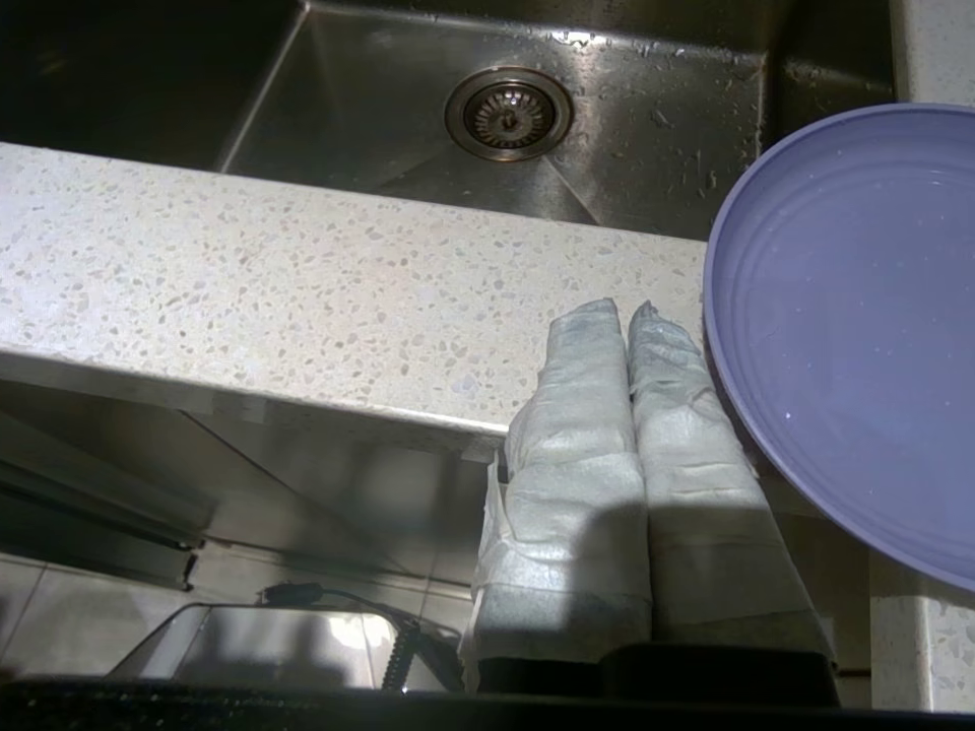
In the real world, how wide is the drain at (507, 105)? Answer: 11.4 cm
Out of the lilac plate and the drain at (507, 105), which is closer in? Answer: The lilac plate
